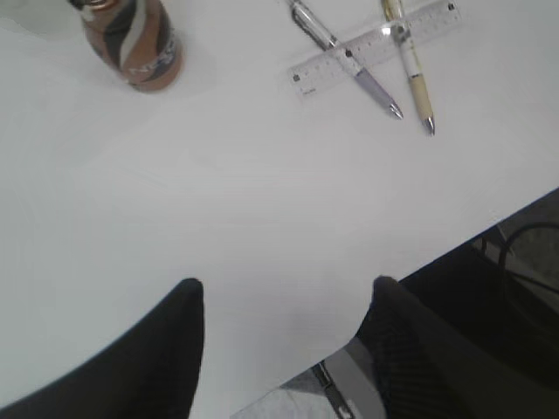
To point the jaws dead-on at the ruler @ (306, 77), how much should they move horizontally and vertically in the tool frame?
It's 0.019 m right and 0.035 m up in the gripper's frame.
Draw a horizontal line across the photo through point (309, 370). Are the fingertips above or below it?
In the photo, the fingertips are above point (309, 370).
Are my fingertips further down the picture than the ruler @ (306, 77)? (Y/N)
Y.
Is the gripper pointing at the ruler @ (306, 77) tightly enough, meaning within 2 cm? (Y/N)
N.
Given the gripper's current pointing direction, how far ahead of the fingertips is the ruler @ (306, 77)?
The ruler @ (306, 77): 0.283 m.
